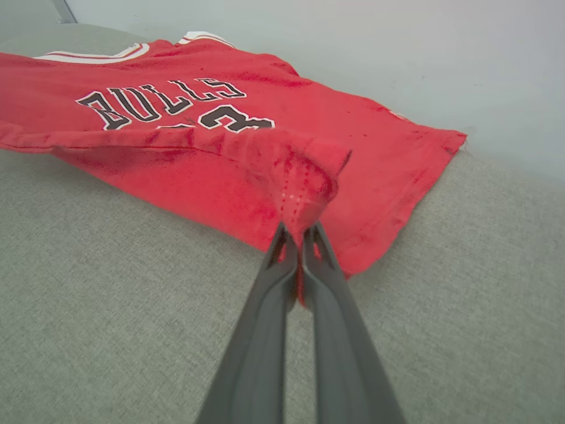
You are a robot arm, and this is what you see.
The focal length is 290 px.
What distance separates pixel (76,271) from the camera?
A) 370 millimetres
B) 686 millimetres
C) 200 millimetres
C
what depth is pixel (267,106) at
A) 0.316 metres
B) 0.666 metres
A
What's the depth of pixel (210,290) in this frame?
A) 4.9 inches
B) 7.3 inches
B
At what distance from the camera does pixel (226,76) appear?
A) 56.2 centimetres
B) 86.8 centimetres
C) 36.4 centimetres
C
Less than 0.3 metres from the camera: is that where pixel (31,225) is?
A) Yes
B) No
A
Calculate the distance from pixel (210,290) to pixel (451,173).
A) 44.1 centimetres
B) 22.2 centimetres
B
